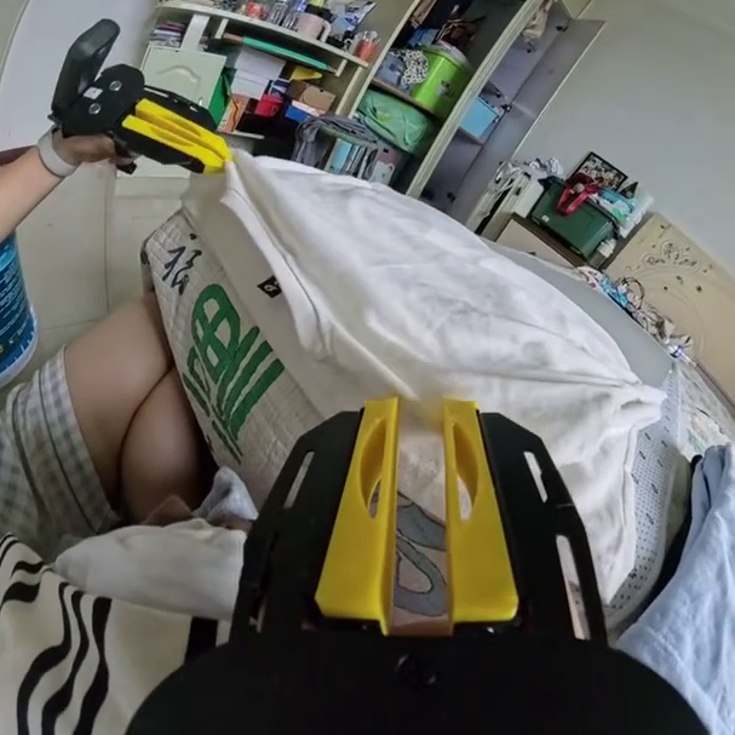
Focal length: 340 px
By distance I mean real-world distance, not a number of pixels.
Now find how far the point at (660, 344) is from the point at (317, 139).
=> ~2.42 m.
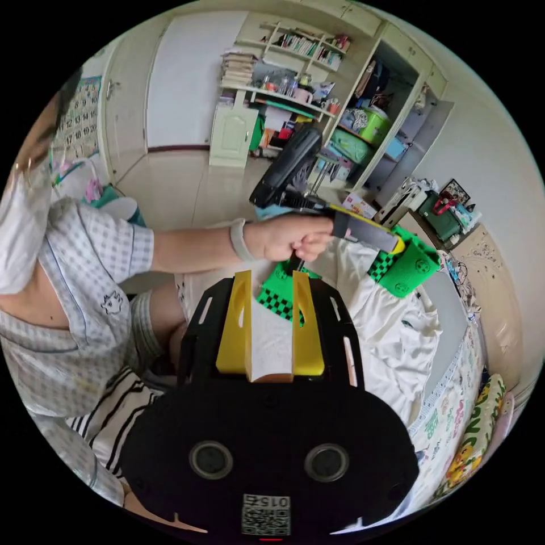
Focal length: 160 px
Now find how far the point at (226, 164) is from the point at (164, 246).
=> ~2.10 m.
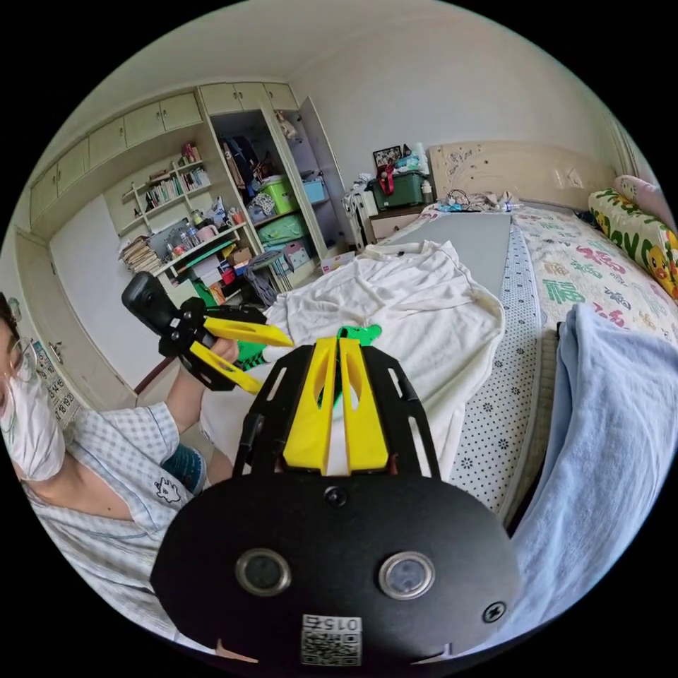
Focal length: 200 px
Now find how far the point at (437, 385) is from the point at (360, 207).
=> ~2.48 m.
